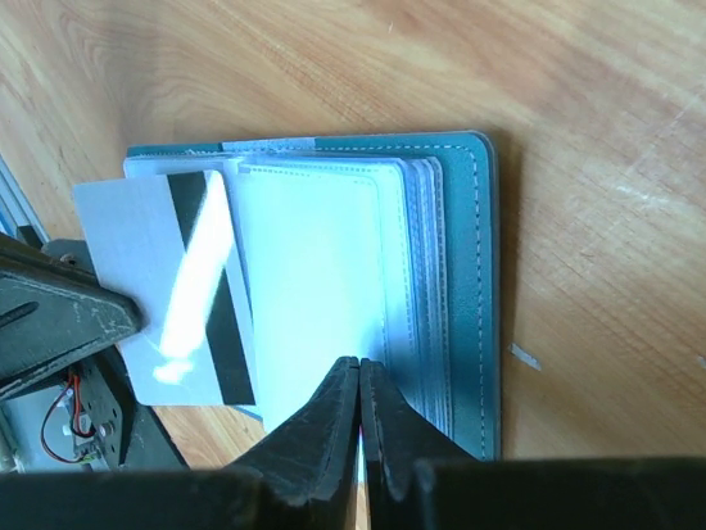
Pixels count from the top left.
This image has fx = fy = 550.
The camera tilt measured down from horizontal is 40°.
